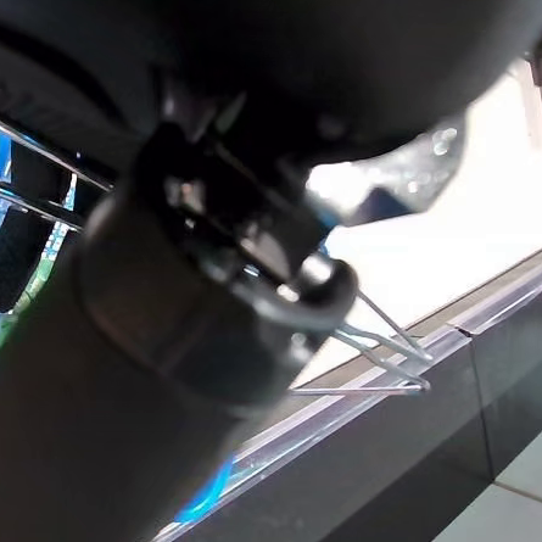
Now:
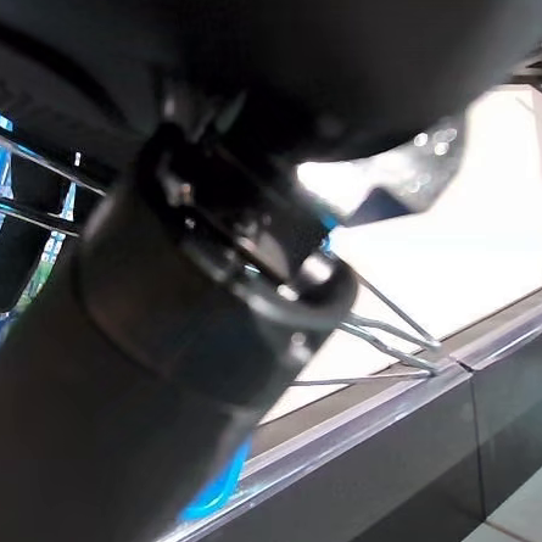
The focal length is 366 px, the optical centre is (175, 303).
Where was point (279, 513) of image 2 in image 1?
[290, 483]
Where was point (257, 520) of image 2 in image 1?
[269, 491]
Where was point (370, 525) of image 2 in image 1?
[380, 491]
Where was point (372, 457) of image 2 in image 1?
[377, 425]
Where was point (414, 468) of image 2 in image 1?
[419, 433]
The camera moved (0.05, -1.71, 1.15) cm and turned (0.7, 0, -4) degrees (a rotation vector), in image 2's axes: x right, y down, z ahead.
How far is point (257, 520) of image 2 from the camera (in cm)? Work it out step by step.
Match in image 1: (269, 491)
Lens distortion: small
With the camera's turn undone = (269, 491) rotated by (-0.7, 0, 4) degrees = (256, 503)
Shift in y = 503 - 520 = -17 px
Pixels from centre = 503 - 303 = 200 px
Depth = (focal length * move down - pixels from centre * move ahead) / shift = (366 * (-1.71) - 200 * 1.15) / (-17) = (-625.86 - 230) / (-17) = -855.86 / (-17) = 50.3 cm
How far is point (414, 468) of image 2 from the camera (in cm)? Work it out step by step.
Match in image 1: (419, 433)
Lens distortion: small
With the camera's turn undone = (419, 433) rotated by (-0.7, 0, 4) degrees = (410, 455)
Shift in y = 455 - 468 = -13 px
Pixels from centre = 455 - 303 = 152 px
Depth = (focal length * move down - pixels from centre * move ahead) / shift = (366 * (-1.71) - 152 * 1.15) / (-13) = (-625.86 - 174.8) / (-13) = -800.66 / (-13) = 61.6 cm
